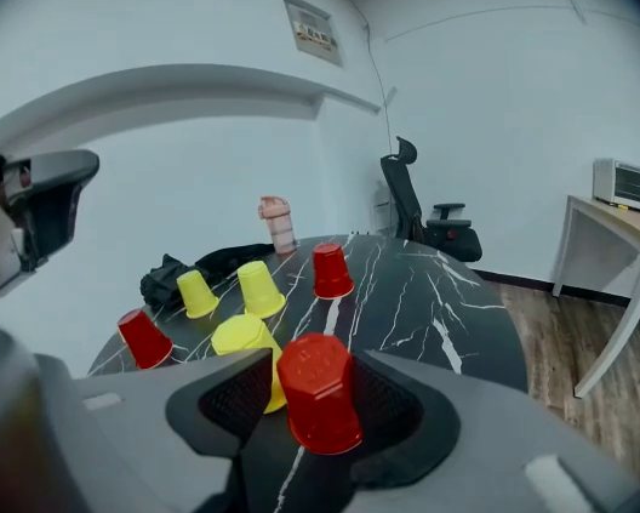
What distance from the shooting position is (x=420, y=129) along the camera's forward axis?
1.168 metres

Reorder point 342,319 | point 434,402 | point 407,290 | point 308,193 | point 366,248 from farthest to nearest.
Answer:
point 308,193 > point 366,248 > point 407,290 > point 342,319 > point 434,402

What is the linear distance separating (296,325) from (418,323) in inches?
6.34

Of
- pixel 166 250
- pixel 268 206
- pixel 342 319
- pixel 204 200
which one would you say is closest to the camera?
pixel 342 319

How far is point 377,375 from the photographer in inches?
2.84

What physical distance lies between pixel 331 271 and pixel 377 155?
1.402 meters

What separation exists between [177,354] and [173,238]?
56.1 centimetres

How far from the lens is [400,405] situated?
5.7cm

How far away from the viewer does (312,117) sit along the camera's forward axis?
98.0 centimetres

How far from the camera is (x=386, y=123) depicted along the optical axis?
1.295m

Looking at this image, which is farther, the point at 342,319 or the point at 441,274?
the point at 441,274

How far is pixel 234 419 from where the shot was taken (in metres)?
0.062

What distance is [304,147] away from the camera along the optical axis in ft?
3.202

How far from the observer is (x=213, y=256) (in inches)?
19.24

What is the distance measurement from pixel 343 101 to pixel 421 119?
2.092 feet

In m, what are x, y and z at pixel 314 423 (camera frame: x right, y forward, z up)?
(-0.002, 0.084, -0.098)

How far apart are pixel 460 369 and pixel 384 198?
1.510 m

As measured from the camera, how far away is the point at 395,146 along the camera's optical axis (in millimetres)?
1348

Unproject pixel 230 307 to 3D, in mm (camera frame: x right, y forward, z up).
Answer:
(-170, 320, -97)

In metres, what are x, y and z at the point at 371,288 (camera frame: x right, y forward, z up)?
(0.087, 0.299, -0.053)

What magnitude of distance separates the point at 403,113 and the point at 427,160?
432mm

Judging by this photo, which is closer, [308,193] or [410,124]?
[308,193]

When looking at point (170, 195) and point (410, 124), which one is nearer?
point (170, 195)
